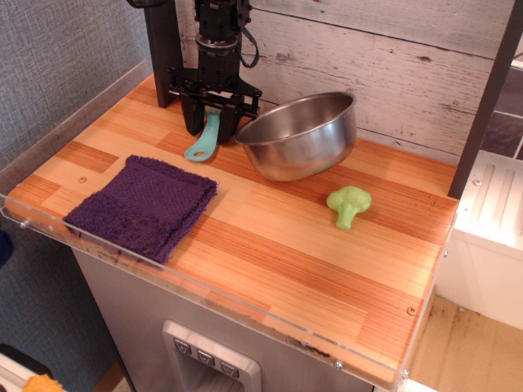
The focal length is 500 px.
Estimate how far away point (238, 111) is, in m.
0.512
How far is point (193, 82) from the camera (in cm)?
51.9
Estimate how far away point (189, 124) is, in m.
0.533
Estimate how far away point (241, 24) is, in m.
0.467
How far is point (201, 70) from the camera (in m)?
0.491
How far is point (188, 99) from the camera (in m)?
0.513
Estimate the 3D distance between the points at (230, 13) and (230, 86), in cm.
7.4
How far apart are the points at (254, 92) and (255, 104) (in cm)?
1.2
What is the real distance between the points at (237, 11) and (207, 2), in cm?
3.0
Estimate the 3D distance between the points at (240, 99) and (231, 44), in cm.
5.9
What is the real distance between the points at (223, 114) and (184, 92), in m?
0.047
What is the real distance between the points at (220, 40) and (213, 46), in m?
0.009
